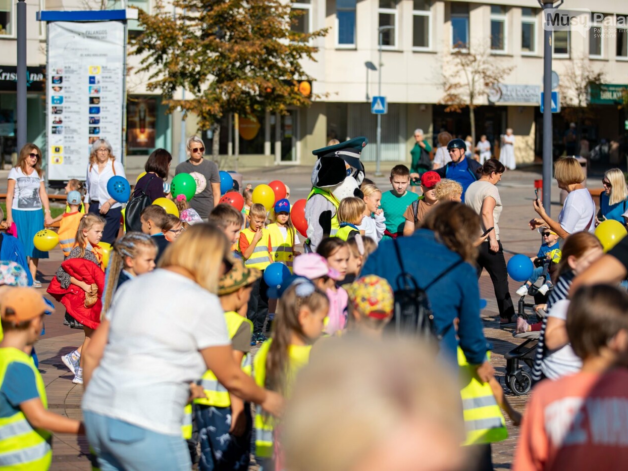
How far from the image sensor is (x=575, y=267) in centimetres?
507

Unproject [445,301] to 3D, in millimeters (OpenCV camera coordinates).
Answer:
(632, 316, 4263)

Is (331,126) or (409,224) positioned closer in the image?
(409,224)

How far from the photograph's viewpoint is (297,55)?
109 ft

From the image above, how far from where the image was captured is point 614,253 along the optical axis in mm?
3922

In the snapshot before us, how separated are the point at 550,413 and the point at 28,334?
2479 millimetres

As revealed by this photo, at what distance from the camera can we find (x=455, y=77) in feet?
140

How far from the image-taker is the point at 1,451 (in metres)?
4.17

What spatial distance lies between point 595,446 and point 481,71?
133 feet

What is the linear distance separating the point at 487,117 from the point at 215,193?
36.0 metres

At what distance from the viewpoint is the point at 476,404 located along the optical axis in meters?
4.52

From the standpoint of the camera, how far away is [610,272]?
3.88 meters

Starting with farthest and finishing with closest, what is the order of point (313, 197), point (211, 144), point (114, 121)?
point (211, 144), point (114, 121), point (313, 197)

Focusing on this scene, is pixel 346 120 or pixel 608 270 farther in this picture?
pixel 346 120

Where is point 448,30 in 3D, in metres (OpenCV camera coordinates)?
(6.52, -9.98, 43.03)

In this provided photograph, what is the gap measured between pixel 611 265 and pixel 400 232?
19.8 ft

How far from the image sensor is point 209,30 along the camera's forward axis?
3226 centimetres

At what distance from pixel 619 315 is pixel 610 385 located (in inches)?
11.6

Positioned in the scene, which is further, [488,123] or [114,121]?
[488,123]

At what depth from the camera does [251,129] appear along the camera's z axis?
133 ft

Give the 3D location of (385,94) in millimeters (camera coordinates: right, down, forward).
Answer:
(3333, -6596, 41280)

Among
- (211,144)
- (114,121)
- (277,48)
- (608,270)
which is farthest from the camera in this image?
(211,144)

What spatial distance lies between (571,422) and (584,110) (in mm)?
43895
